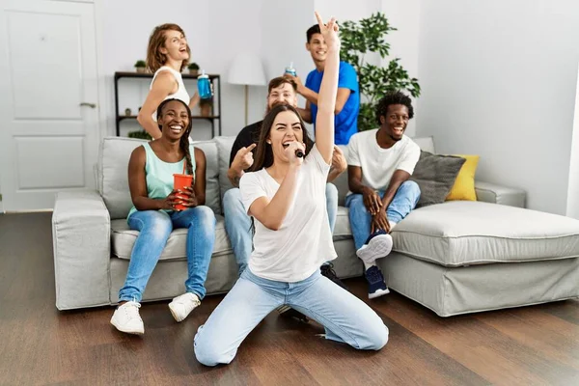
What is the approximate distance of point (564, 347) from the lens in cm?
212

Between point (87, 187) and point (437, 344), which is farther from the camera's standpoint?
point (87, 187)

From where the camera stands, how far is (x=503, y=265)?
2.51 metres

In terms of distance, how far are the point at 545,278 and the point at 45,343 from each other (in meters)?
2.25

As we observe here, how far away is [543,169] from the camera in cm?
326

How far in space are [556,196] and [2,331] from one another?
2.98 meters

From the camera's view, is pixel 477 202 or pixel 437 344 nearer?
pixel 437 344

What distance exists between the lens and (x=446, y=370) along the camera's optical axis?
1.92m

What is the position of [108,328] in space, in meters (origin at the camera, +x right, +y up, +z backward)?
(-0.77, -0.58, -2.30)

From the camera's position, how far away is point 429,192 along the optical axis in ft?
10.3

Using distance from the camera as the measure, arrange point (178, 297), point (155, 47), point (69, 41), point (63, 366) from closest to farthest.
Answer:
point (63, 366), point (178, 297), point (155, 47), point (69, 41)

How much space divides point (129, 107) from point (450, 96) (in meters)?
3.26

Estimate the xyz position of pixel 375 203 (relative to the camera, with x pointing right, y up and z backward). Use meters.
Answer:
(0.45, -0.05, -2.78)

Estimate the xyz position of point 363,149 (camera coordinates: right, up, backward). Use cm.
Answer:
(42, 25, -305)

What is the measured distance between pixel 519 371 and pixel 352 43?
257 centimetres

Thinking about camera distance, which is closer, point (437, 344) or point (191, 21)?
point (437, 344)

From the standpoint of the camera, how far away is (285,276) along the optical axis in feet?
6.56

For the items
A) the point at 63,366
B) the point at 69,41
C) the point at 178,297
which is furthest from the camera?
the point at 69,41

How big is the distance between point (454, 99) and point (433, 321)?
2167 millimetres

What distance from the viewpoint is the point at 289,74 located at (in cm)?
292

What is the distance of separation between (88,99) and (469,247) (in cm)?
434

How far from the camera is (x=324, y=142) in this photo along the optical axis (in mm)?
1952

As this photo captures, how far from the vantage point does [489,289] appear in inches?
97.8
